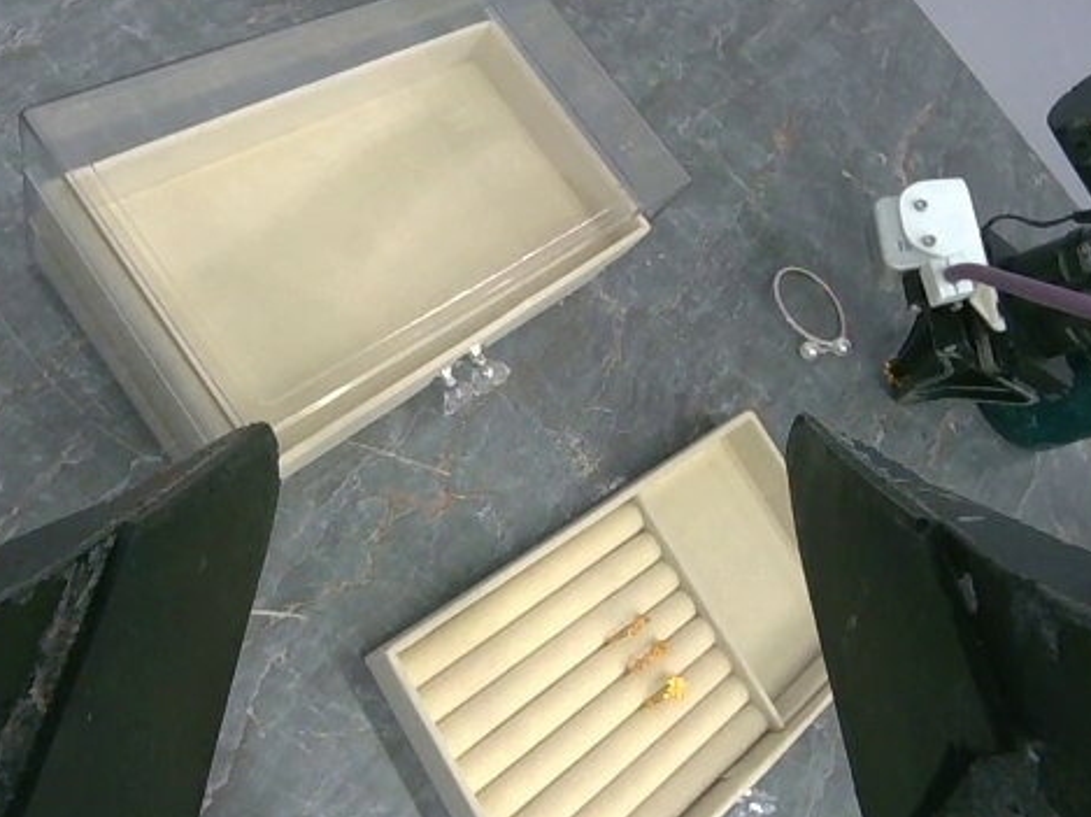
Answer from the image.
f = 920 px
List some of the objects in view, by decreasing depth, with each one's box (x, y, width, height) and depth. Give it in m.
silver bracelet: [772, 265, 79, 96]; 0.547 m
beige jewelry tray: [30, 21, 619, 452]; 0.384 m

